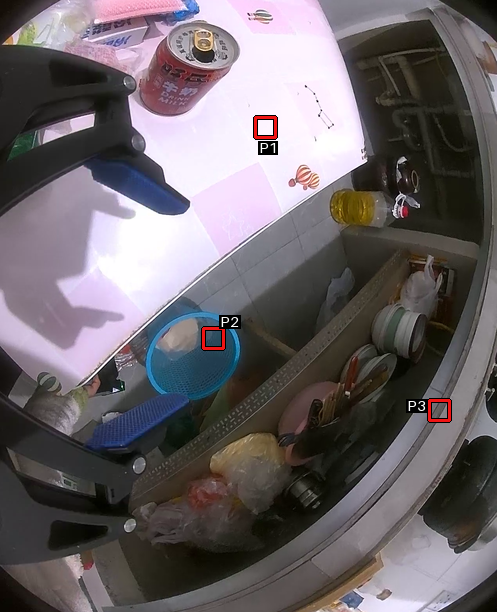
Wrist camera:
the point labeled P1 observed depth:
230 mm
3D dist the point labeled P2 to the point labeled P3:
638 mm
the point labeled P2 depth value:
745 mm
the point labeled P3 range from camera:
281 mm
